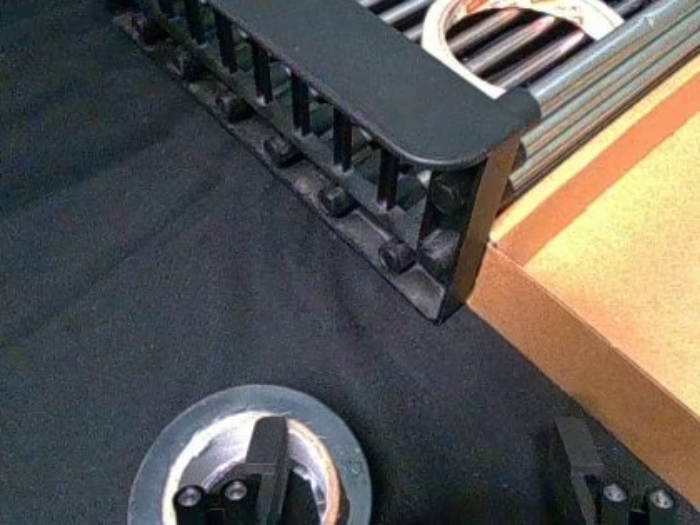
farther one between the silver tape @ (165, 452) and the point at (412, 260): point at (412, 260)
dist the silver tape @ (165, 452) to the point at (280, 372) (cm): 4.5
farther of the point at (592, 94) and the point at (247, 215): point at (247, 215)
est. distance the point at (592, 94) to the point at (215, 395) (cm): 14.1
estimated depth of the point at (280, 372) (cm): 20.9
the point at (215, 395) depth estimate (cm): 18.6
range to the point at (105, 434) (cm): 19.8
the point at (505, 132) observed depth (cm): 14.8
